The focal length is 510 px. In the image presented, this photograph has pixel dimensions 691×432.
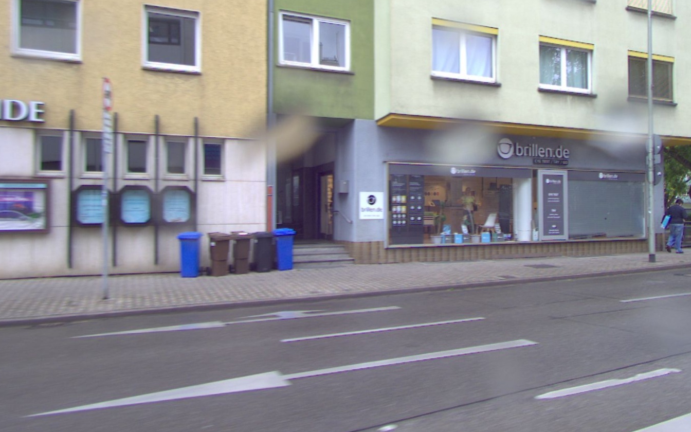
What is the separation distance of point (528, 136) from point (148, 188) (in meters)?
11.1

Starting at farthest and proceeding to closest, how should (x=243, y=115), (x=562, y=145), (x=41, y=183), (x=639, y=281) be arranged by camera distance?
(x=562, y=145)
(x=243, y=115)
(x=41, y=183)
(x=639, y=281)

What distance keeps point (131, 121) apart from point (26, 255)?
3.47 metres

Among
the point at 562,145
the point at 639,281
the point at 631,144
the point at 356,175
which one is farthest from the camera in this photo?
the point at 631,144

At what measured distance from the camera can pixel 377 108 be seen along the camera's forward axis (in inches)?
528

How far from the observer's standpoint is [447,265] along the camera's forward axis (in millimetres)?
12908

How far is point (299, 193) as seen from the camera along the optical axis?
18.1 m

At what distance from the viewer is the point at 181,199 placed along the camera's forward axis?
39.6 feet

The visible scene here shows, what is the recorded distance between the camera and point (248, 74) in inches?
494

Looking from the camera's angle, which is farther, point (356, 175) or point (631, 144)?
point (631, 144)

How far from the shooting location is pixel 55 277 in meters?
10.7

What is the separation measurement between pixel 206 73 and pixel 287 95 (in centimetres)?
201

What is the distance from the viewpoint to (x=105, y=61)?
450 inches

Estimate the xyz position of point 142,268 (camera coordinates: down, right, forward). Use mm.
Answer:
(1139, -4636, 11862)

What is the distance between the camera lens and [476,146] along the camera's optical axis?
14988 millimetres

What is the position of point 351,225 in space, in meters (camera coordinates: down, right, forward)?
(0.24, 0.18, 13.75)

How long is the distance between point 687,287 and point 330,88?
30.0 feet

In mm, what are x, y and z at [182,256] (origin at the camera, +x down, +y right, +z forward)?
(858, -3591, 11461)

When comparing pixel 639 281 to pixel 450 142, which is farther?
pixel 450 142

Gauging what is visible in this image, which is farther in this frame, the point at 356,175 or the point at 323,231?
the point at 323,231

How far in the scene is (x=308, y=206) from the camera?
58.4ft

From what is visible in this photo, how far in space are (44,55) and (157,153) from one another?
9.72 feet

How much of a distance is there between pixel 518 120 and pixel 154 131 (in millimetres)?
9768
